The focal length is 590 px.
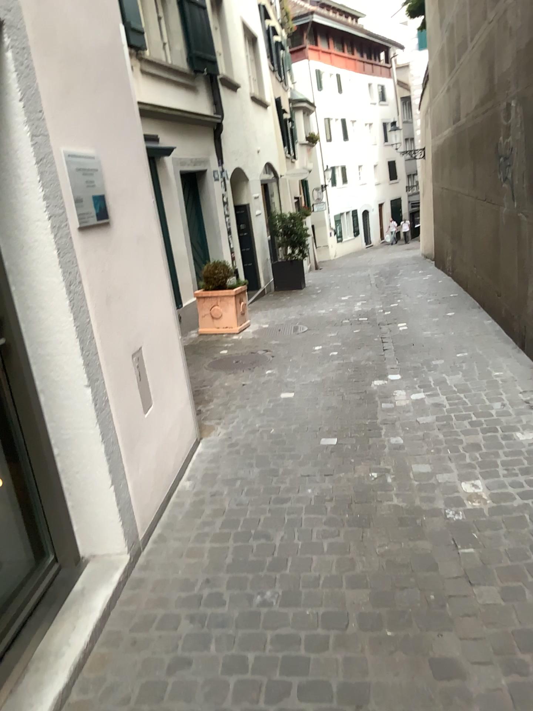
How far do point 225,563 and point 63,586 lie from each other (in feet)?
2.11

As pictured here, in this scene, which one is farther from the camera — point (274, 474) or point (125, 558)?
point (274, 474)

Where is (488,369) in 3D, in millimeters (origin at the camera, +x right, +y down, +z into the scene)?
(1721, 124, 4605)

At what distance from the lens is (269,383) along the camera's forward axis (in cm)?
498

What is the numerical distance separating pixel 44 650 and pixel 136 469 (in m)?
0.86

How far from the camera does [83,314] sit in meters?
2.29

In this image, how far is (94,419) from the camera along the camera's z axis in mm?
2348

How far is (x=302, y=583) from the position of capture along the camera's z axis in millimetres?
2312

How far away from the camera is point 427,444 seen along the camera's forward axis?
3465mm

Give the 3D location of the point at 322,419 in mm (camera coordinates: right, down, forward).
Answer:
(373, 451, 4047)

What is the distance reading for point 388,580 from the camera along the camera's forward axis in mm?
2277

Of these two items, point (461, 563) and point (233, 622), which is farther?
point (461, 563)

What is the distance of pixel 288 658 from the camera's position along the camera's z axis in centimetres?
194

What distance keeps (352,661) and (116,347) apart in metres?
1.58

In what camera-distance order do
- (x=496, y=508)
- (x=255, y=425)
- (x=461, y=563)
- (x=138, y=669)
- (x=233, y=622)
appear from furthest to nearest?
(x=255, y=425), (x=496, y=508), (x=461, y=563), (x=233, y=622), (x=138, y=669)

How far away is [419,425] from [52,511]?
2.31 meters

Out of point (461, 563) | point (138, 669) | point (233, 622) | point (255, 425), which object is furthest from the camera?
point (255, 425)

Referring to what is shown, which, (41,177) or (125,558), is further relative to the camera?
(125,558)

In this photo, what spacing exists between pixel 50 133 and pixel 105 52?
33.4 inches

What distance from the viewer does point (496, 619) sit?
203 cm

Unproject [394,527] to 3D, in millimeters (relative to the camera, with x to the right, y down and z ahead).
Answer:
(563, 775, 2629)

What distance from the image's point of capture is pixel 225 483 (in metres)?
3.25

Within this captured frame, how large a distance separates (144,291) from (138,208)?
0.47 meters
